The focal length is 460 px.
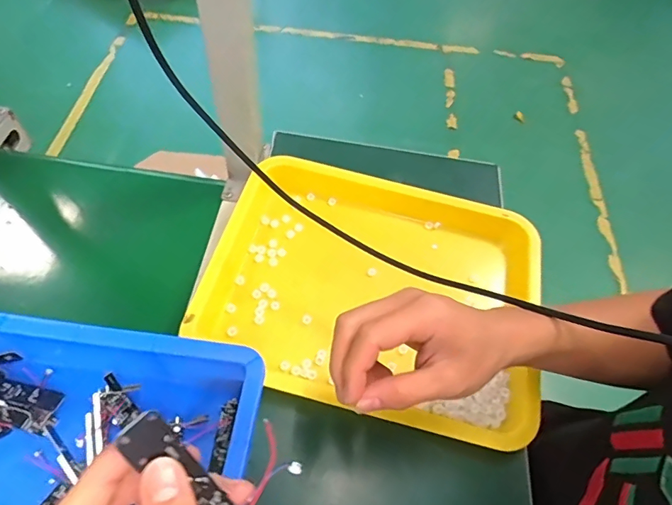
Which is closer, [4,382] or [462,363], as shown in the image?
[462,363]

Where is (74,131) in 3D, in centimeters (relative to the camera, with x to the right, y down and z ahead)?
(-96.0, -44.4, 169.1)

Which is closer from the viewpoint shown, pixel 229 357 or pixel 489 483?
pixel 229 357

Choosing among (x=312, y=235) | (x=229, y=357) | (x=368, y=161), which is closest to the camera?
(x=229, y=357)

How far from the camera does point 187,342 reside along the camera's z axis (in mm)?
368

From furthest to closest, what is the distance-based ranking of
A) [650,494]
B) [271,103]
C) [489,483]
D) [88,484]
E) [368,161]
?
[271,103] > [368,161] > [489,483] > [650,494] > [88,484]

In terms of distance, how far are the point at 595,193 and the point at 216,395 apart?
162.1cm

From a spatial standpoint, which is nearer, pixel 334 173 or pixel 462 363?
pixel 462 363

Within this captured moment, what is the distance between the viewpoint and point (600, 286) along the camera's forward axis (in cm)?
217.7

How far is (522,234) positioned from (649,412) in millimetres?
248

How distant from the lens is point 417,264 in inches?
21.41

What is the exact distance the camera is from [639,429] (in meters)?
0.30

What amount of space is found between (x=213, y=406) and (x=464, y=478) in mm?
235

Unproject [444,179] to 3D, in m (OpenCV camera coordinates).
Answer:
(0.145, -0.098, 0.618)

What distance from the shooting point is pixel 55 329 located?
14.53 inches

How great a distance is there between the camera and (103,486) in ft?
0.58

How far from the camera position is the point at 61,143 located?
1661mm

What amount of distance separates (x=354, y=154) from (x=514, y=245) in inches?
9.55

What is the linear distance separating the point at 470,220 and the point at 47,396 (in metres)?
0.45

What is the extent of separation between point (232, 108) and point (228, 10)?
10.1 centimetres

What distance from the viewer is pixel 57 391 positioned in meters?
0.40

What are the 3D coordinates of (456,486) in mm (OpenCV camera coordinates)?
(110, 212, 417)

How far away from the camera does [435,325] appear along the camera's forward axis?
273 millimetres
